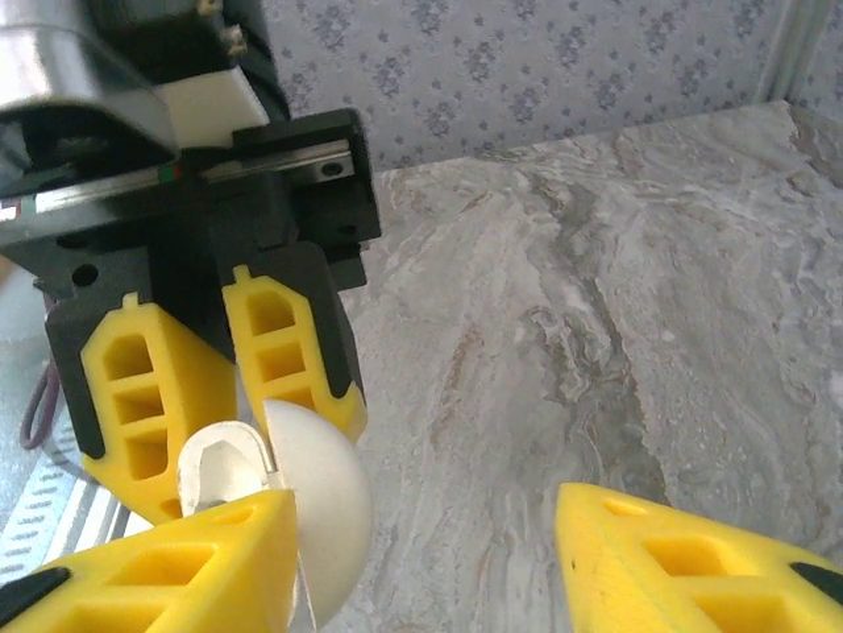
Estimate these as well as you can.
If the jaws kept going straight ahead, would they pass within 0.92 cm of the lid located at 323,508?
No.
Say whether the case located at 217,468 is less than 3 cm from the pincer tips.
No.
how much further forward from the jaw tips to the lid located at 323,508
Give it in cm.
0.6 cm.
